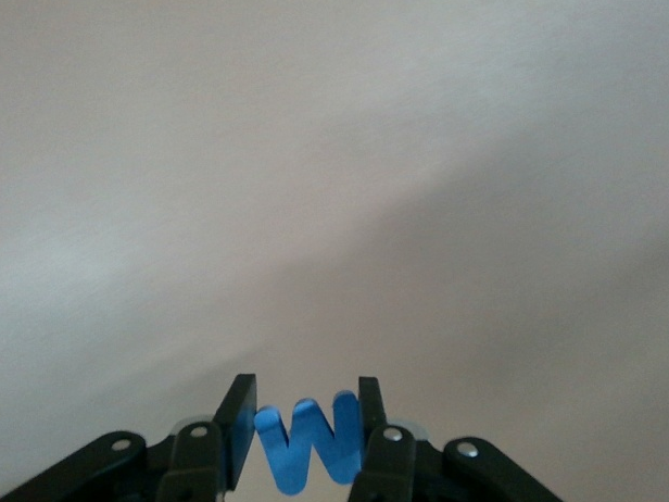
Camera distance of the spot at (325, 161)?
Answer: Looks like 0.285 m.
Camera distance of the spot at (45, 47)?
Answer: Looks like 0.255 m.
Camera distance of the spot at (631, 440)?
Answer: Looks like 0.348 m.
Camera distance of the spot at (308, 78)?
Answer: Looks like 0.276 m.
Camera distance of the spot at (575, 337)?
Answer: Looks like 0.327 m.
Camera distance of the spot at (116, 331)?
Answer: Looks like 0.284 m.
